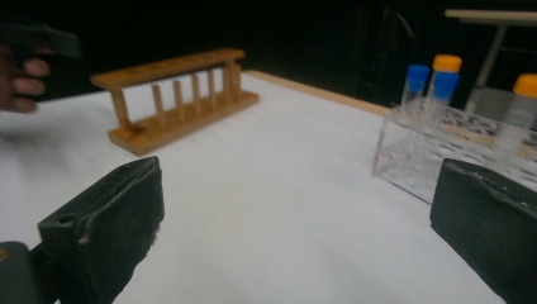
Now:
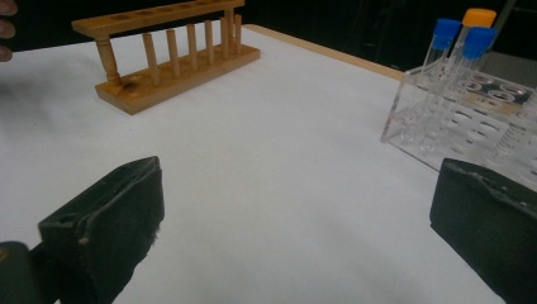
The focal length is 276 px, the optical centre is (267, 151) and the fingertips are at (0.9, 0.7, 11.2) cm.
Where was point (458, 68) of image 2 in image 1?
[433, 107]
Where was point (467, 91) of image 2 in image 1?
[445, 127]
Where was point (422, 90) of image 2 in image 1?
[402, 127]
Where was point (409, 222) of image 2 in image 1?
[400, 249]
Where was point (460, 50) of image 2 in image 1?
[432, 91]
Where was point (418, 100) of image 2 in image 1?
[401, 137]
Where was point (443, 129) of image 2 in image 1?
[428, 163]
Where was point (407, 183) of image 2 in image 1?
[397, 213]
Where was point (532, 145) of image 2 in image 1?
[509, 174]
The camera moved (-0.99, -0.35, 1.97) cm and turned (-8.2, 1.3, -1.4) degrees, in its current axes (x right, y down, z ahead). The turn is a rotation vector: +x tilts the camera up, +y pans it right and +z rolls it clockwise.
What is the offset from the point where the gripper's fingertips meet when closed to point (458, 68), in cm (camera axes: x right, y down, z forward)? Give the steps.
Match in image 1: (433, 107)
Lens distortion: small
Corrected for the turn = (433, 107) rotated by (8.2, -1.3, 1.4) degrees = (431, 70)
Shift in x = 431 - 458 = -27 px
Pixels from centre = 431 - 267 = 164 px
Depth = (focal length * move right - pixels from centre * move ahead) / shift = (276 * (-0.99) - 164 * 1.97) / (-27) = (-273.24 - 323.08) / (-27) = -596.32 / (-27) = 22.1 cm
Right of the camera = (x - centre x) * depth / focal length = (458 - 267) * 22.1 / 276 = 15.3 cm
Down from the camera = (y - centre y) * depth / focal length = (68 - 151) * 22.1 / 276 = -6.6 cm
From the fingertips = (right, down, depth) - fingertips = (15.3, -6.6, 22.1) - (0.9, 0.7, 11.2) = (14.4, -7.3, 10.9) cm
Between the fingers? no
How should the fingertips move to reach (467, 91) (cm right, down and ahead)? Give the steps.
Match in image 1: (445, 127)
Lens distortion: small
Corrected for the turn = (445, 127) rotated by (8.2, -1.3, 1.4) degrees = (441, 91)
Shift in x = 441 - 467 = -26 px
Pixels from centre = 441 - 267 = 174 px
Depth = (focal length * move right - pixels from centre * move ahead) / shift = (276 * (-0.99) - 174 * 1.97) / (-26) = (-273.24 - 342.78) / (-26) = -616.02 / (-26) = 23.7 cm
Right of the camera ~ 17.4 cm
Down from the camera ~ -5.2 cm
From the fingertips = (right, down, depth) - fingertips = (17.4, -5.2, 23.7) - (0.9, 0.7, 11.2) = (16.5, -5.9, 12.5) cm
Between the fingers? no
